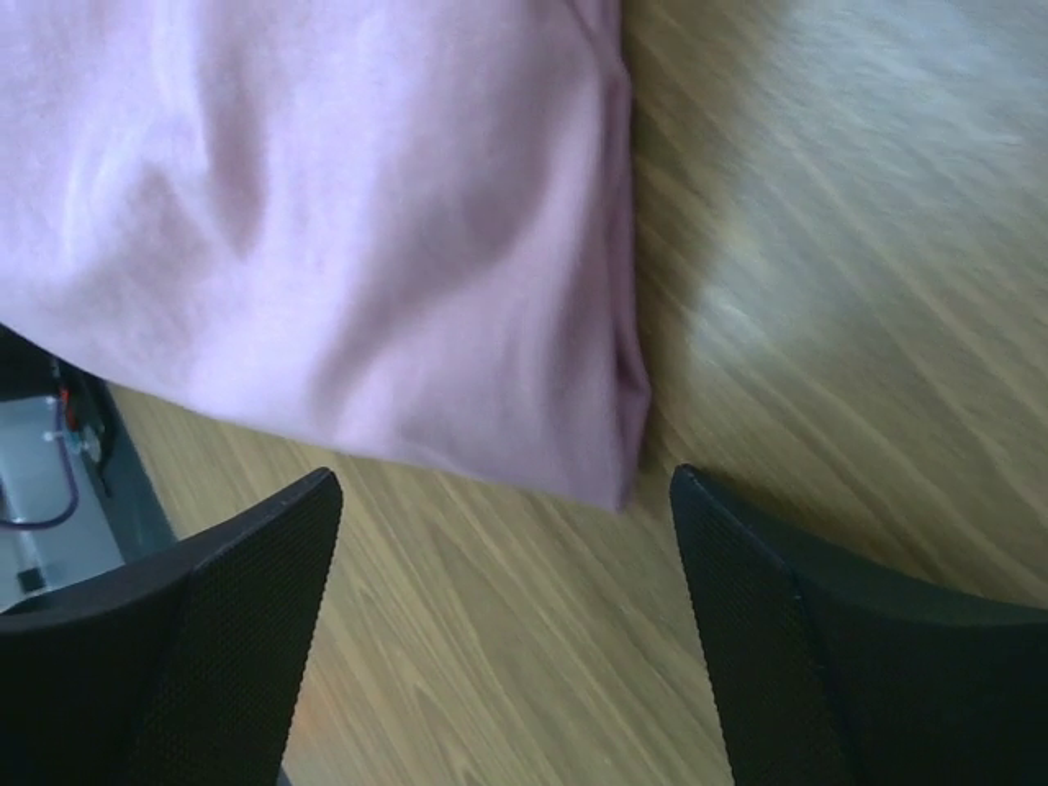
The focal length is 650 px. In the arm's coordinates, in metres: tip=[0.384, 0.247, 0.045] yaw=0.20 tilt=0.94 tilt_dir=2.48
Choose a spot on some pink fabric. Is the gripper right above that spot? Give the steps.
Pink fabric: pixel (333, 225)
Where the gripper would land: (531, 470)
Offset right in the image ≈ -0.041 m
Offset up in the image ≈ 0.059 m
Image right, in the arm's axes = (cos(yaw), sin(yaw)) = (cos(0.20), sin(0.20)) = (0.980, 0.199)
Image up, in the arm's axes = (-sin(yaw), cos(yaw)) = (-0.199, 0.980)
Move = offset right × image right + offset up × image up = -0.041 × (0.980, 0.199) + 0.059 × (-0.199, 0.980) = (-0.052, 0.050) m
Goal = tip + move = (0.384, 0.247) + (-0.052, 0.050) = (0.332, 0.297) m
Length of the move = √((-0.052)² + 0.050²) = 0.072 m
Lined up (within 0.02 m)? 0.072 ≥ 0.02, so no
